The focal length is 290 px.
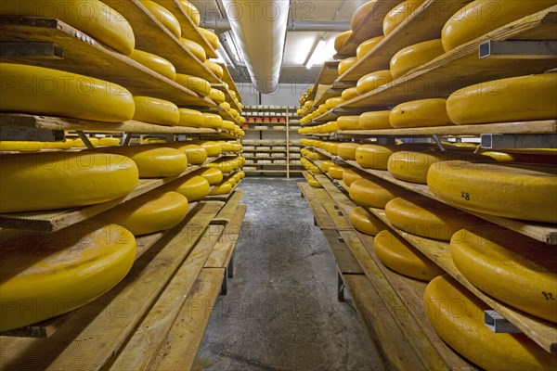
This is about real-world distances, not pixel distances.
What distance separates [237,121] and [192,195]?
362 centimetres

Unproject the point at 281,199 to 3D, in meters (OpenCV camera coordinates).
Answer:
(0.07, 0.31, 6.17)

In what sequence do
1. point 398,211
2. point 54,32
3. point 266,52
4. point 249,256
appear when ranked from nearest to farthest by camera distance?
point 54,32, point 398,211, point 249,256, point 266,52

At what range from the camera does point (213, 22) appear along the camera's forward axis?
4746mm

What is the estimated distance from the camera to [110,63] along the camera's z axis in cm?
128

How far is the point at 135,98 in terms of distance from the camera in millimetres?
1612

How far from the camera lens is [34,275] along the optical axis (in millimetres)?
862

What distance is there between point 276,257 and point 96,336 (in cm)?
226

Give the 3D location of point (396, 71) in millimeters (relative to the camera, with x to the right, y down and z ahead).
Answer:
(710, -682, 1743)

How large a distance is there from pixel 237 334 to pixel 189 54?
2.01 m

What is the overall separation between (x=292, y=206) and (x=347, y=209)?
258 cm

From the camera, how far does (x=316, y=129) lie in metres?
5.29

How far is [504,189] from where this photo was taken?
0.88 meters

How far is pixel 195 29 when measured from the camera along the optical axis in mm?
2445

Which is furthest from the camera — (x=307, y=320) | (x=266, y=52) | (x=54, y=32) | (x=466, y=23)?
(x=266, y=52)

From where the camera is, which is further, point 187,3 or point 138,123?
point 187,3

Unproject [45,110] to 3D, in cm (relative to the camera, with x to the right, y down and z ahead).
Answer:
(-72, -23, 90)

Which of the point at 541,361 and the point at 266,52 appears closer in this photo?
the point at 541,361

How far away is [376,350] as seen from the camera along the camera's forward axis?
1427mm

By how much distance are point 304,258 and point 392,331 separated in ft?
5.70

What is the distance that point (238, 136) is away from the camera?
6.29m

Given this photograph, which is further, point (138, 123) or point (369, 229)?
point (369, 229)

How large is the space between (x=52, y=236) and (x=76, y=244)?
0.13 m
